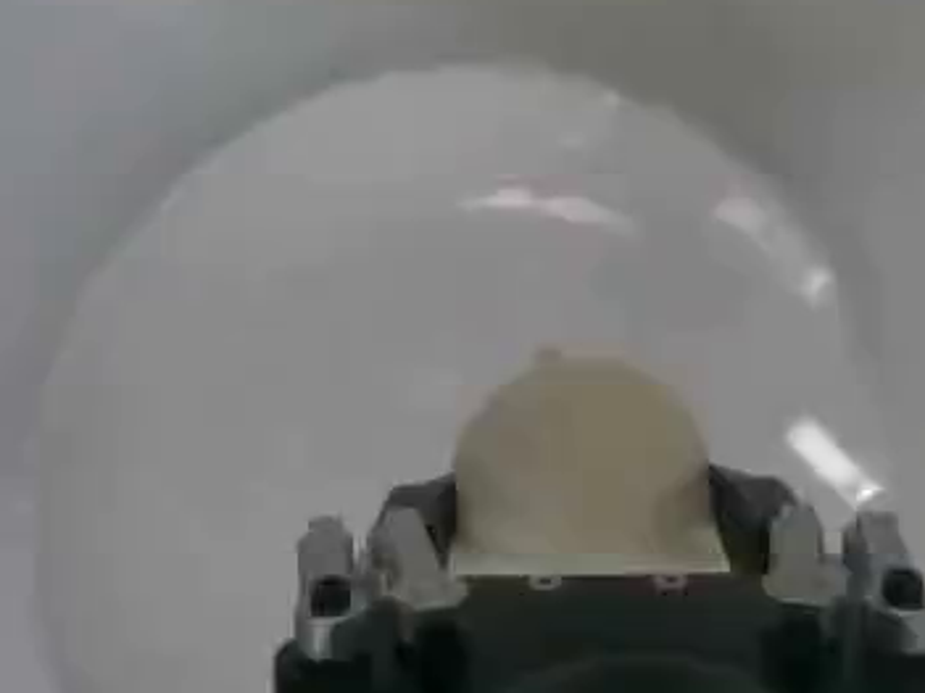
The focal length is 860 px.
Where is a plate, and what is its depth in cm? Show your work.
Location: (225, 375)
Endpoints: (44, 533), (789, 218)
Apparent size = sqrt((789 - 44)^2 + (533 - 218)^2) = 809 px
Physical size: about 28.6 cm
Distance from the camera = focal length * physical size / apparent size = 860 * 28.6 / 809 = 30.4 cm
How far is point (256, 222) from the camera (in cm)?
29.5
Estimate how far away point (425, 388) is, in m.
0.32
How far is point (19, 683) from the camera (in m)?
0.29
